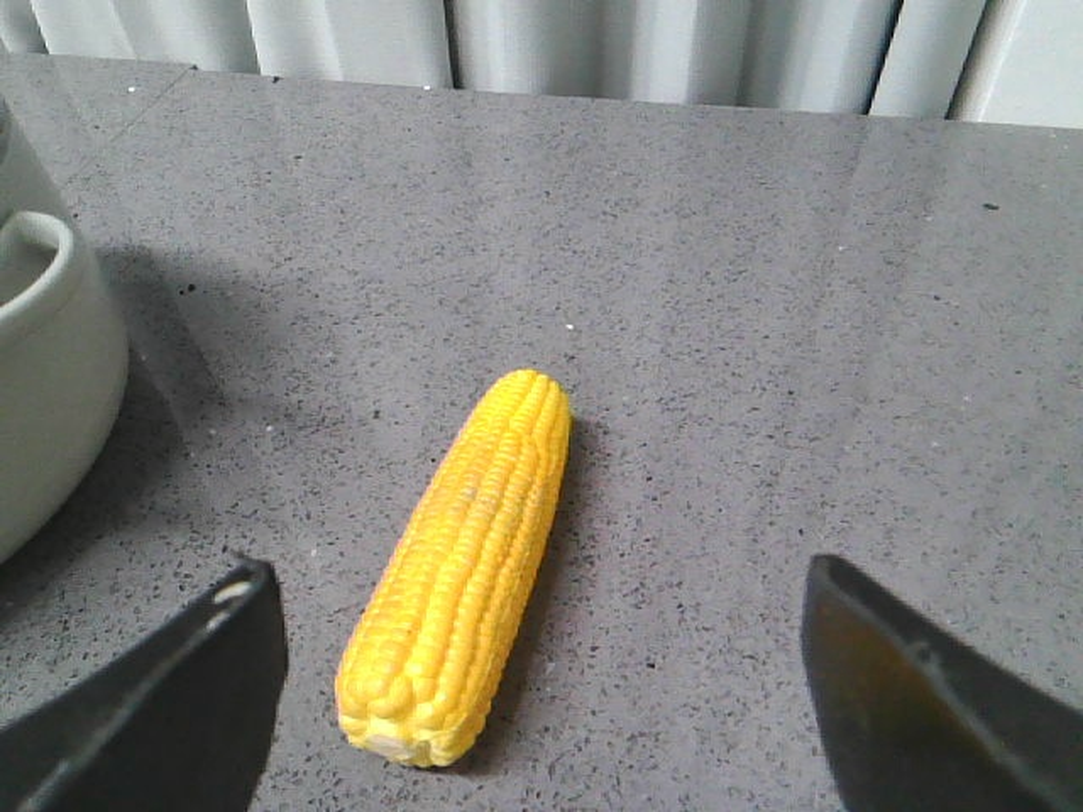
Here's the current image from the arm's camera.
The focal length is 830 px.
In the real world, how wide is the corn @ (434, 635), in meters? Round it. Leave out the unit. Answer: 0.05
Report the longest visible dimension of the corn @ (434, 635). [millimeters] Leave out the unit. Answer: 152
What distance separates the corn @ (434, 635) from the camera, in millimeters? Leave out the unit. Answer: 247
